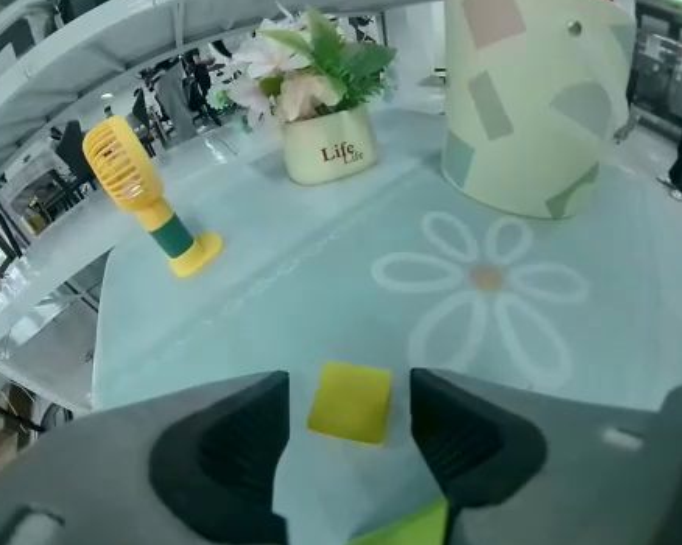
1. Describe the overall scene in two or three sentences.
A gripper with dark fingertips reaches over a pale blue-green tabletop, with a small yellow block near its fingers. Farther back are a yellow handheld fan on a stand, a small potted plant and a large pale cylindrical container. Chairs and other furniture are visible in the room behind.
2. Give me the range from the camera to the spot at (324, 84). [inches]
~7.2 in
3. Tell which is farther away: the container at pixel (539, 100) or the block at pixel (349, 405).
the container
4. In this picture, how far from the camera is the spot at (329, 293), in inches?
~6.5 in
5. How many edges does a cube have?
A cube has 12 edges.
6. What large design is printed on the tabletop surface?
A white-outlined flower with an orange centre
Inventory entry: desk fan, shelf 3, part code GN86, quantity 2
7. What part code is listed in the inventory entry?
GN86
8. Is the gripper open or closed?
The gripper is open.
